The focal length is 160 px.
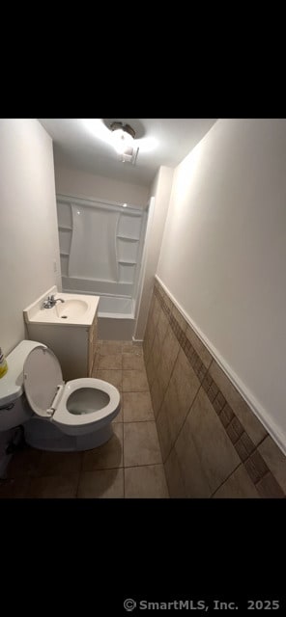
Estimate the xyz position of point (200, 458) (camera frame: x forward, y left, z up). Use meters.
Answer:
(0.70, -0.25, -0.64)

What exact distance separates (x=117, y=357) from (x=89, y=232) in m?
1.89

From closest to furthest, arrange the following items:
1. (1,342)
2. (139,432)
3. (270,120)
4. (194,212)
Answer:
(270,120) → (1,342) → (194,212) → (139,432)

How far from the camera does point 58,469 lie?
1002 mm

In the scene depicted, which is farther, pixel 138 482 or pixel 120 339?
pixel 120 339

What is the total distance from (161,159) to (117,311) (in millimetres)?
1966

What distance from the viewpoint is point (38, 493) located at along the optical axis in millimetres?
908

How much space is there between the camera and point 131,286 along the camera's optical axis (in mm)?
2840

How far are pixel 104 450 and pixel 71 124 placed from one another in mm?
2268

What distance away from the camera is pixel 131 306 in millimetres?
2600

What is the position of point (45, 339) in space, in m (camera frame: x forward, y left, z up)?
(1.21, 0.72, -0.23)

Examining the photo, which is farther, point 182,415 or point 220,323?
point 182,415

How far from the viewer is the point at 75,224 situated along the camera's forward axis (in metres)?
2.36

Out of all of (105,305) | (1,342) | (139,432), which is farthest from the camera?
(105,305)

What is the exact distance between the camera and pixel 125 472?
1044 mm

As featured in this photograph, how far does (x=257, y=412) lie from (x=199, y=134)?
1542 mm

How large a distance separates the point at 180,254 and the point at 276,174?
0.74 meters

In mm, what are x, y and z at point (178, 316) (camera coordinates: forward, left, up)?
(1130, -244, -57)

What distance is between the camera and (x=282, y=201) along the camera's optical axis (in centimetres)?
47

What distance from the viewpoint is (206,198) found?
0.92 metres

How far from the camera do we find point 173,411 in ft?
3.36

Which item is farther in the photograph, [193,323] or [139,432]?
[139,432]

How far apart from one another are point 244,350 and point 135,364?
1.50m
